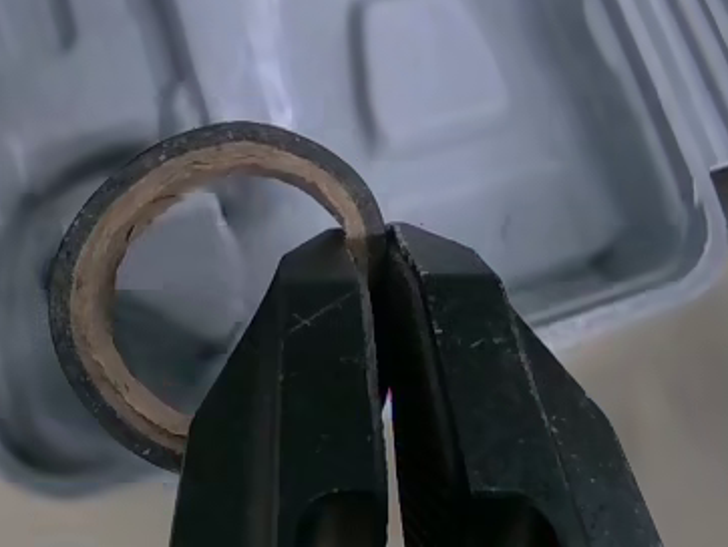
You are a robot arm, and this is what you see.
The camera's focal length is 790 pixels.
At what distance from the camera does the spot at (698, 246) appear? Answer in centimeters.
Somewhere near 13.7 cm.

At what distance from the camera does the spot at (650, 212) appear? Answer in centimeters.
Somewhere near 14.4 cm.

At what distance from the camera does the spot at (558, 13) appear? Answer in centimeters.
Somewhere near 15.0 cm.

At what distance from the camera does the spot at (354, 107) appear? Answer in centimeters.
Somewhere near 13.8 cm.

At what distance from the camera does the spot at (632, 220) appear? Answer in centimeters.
Somewhere near 14.5 cm.

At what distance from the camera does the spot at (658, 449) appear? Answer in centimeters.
Somewhere near 14.8 cm.

